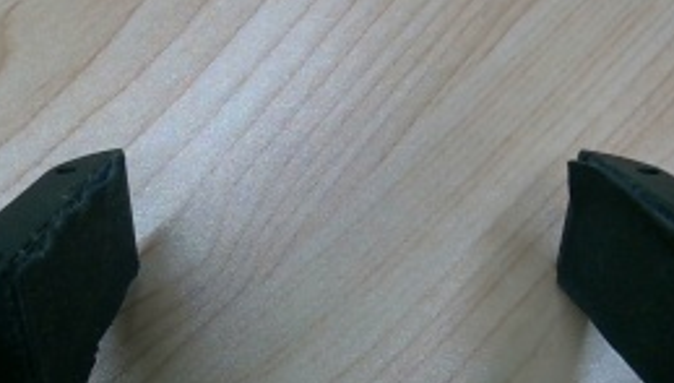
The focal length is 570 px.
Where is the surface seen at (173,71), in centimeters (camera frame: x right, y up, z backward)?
(-3.5, 2.6, -12.0)

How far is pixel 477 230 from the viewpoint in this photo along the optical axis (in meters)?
0.11

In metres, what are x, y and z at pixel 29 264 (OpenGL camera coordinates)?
(-0.035, -0.008, -0.061)

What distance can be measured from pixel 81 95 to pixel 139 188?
26 millimetres

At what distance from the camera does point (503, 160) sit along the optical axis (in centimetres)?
11.4

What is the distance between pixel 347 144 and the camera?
4.51 inches

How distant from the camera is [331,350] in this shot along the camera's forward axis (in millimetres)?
98

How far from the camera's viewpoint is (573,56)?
0.13 meters

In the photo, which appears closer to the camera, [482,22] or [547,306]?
[547,306]

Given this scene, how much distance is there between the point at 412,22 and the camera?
5.03 inches

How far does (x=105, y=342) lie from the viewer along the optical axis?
97 millimetres

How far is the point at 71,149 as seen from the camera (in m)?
0.11

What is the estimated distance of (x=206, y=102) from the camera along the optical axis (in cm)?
11.7

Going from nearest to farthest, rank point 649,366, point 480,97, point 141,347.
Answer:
1. point 649,366
2. point 141,347
3. point 480,97

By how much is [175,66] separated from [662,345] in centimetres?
10.1

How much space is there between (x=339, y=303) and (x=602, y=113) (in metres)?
0.07

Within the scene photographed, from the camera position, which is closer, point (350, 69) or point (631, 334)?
point (631, 334)

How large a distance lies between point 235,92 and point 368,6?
37 millimetres

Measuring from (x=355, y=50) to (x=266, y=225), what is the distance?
4.4cm

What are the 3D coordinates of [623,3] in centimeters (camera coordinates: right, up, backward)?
(6.5, 4.3, -13.3)

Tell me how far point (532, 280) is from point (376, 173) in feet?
0.12

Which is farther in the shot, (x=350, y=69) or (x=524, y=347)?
(x=350, y=69)

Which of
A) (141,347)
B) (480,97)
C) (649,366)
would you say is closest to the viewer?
(649,366)
